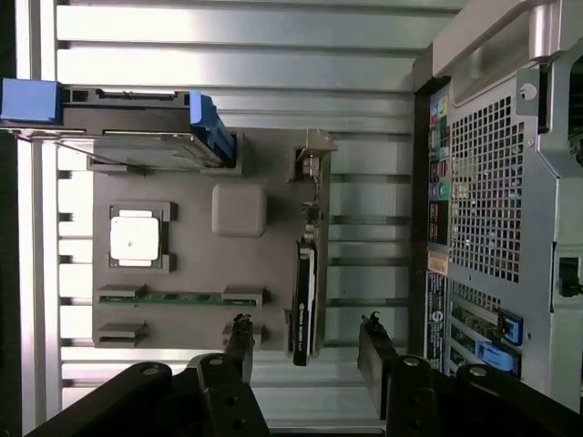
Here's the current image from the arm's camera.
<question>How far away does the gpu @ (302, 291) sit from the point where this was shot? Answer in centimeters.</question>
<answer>Approximately 26.1 centimeters</answer>
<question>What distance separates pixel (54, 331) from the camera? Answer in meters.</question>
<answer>Approximately 0.338 meters</answer>
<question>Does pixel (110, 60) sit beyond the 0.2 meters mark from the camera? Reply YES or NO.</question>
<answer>YES</answer>
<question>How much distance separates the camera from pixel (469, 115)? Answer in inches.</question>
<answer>Approximately 10.1 inches</answer>
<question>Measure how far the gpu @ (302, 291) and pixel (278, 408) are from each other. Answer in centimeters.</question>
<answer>Approximately 15.7 centimeters</answer>
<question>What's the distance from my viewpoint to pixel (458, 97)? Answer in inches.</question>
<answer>Approximately 10.8 inches</answer>
